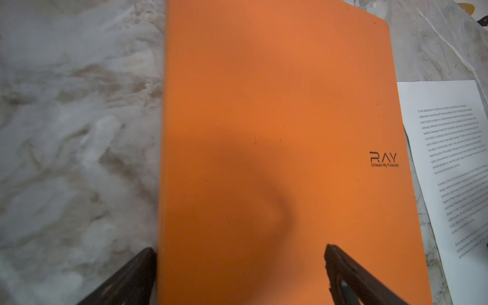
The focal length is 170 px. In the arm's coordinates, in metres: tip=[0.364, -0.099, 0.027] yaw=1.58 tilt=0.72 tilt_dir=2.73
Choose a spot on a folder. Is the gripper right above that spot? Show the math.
Folder: pixel (263, 105)
Where the gripper would land: (235, 254)
Gap right in the image ≈ 0.019 m
Gap up in the image ≈ 0.090 m
Image right, in the arm's axes = (cos(yaw), sin(yaw)) = (cos(1.58), sin(1.58)) = (-0.009, 1.000)
Image up, in the arm's axes = (-sin(yaw), cos(yaw)) = (-1.000, -0.009)
Move = gap right × image right + gap up × image up = 0.019 × (-0.009, 1.000) + 0.090 × (-1.000, -0.009) = (-0.090, 0.018) m
New position = tip + move = (0.364, -0.099) + (-0.090, 0.018) = (0.274, -0.081) m
Length of the move = √((-0.090)² + 0.018²) = 0.092 m
Lined up (within 0.02 m)? 0.092 ≥ 0.02, so no
